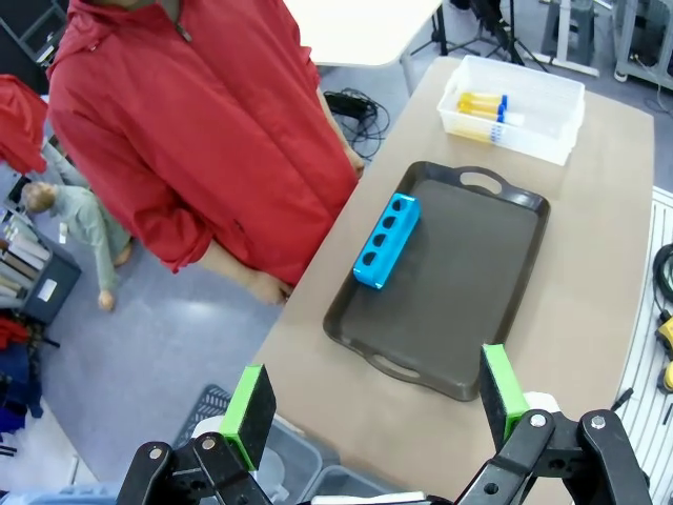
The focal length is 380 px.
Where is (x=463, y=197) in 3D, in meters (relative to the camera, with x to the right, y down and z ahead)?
(0.234, -0.118, 0.699)

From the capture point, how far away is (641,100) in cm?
164.7

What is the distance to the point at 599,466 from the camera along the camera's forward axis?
67 mm

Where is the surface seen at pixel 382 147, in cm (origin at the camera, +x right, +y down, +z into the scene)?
(9.1, -24.3, 81.1)

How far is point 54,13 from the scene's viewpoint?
66.70 inches

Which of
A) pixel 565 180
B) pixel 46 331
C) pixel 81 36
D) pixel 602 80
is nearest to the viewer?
pixel 81 36

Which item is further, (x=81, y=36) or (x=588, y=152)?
(x=588, y=152)

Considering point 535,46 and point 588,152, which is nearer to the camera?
point 588,152

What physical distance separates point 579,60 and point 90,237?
320.6 centimetres

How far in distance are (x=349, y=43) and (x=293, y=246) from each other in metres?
0.719

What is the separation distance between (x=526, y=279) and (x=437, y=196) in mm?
240

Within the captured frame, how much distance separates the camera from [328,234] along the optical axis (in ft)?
2.450

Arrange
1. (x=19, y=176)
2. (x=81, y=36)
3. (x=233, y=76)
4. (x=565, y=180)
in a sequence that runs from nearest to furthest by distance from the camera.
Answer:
1. (x=81, y=36)
2. (x=233, y=76)
3. (x=565, y=180)
4. (x=19, y=176)

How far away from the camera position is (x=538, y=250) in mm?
615

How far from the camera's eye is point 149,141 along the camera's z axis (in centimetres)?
48.7

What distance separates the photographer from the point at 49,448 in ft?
5.791

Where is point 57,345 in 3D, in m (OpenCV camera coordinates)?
(-1.964, 0.600, 2.089)

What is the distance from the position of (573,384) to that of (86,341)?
2.546 meters

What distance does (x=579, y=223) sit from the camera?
2.007 feet

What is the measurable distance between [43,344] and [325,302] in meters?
2.683

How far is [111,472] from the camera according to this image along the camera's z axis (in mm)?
1588

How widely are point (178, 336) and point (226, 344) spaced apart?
1.042 feet

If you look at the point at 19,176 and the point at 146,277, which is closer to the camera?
the point at 146,277
